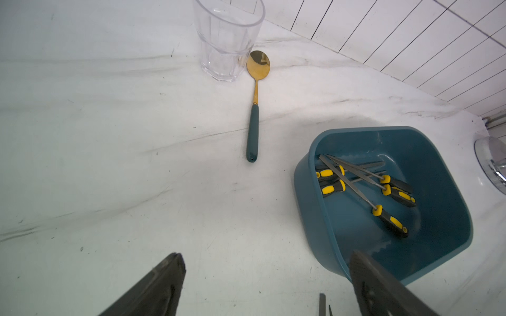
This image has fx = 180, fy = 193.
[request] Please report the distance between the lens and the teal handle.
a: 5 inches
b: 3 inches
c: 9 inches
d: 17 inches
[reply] c: 9 inches
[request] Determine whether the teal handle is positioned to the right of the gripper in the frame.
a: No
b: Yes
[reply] a: No
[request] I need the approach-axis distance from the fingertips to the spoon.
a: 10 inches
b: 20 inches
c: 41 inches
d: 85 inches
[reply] a: 10 inches
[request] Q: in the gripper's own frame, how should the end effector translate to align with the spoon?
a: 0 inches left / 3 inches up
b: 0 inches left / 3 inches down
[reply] a: 0 inches left / 3 inches up
